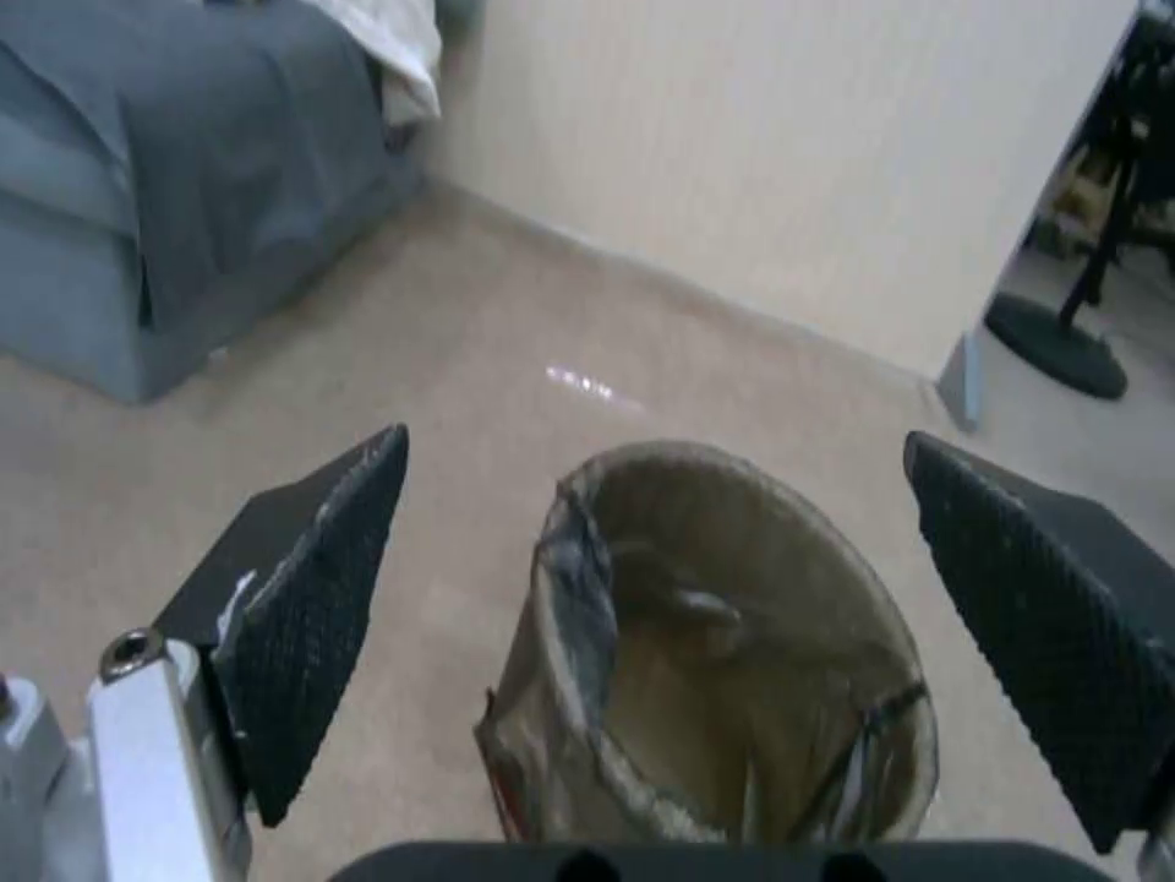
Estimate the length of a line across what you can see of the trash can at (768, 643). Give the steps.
Actual size: about 25.4 cm
Edges: (513, 641), (915, 645)
Size in the image = sqrt((915 - 513)^2 + (645 - 641)^2) = 402 px
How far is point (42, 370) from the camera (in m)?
0.683
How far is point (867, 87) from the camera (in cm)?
110.3
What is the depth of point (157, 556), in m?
0.575
